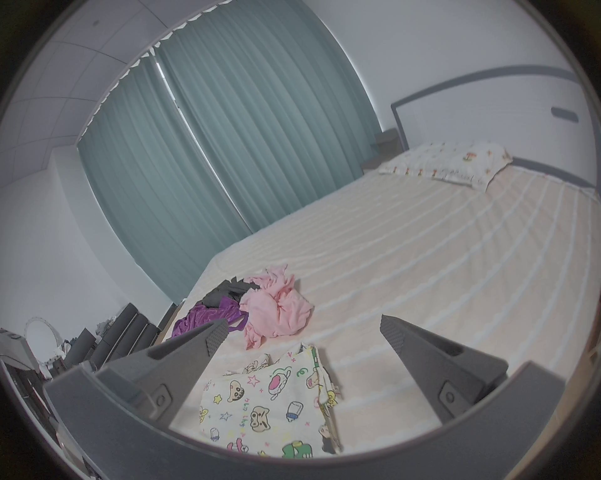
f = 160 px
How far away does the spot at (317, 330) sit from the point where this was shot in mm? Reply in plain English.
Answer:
344mm, roughly.
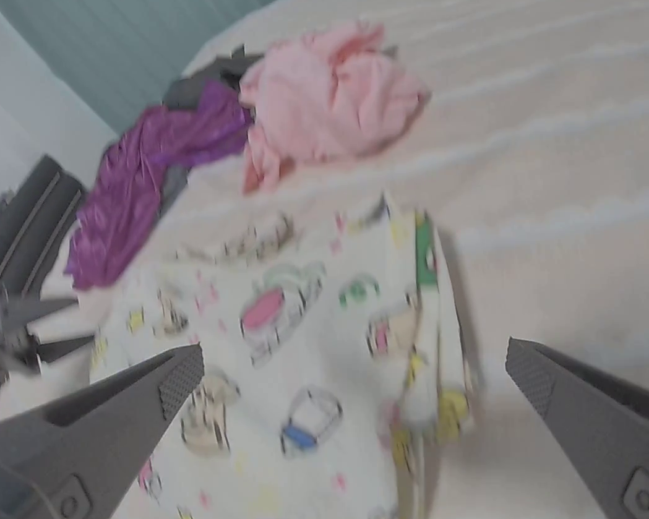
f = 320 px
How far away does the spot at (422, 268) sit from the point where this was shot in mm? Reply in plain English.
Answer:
158mm, roughly.
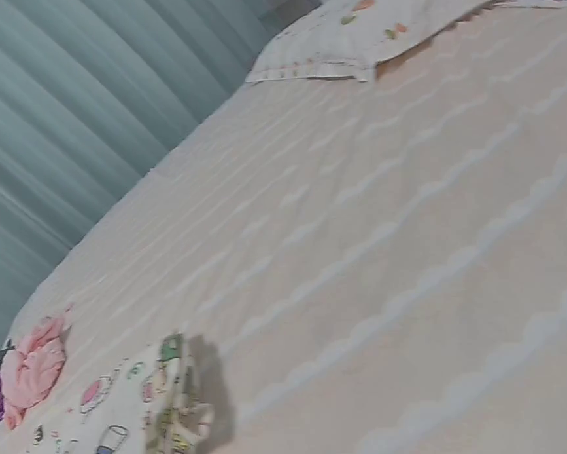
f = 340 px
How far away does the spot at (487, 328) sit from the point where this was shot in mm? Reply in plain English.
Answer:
181mm, roughly.
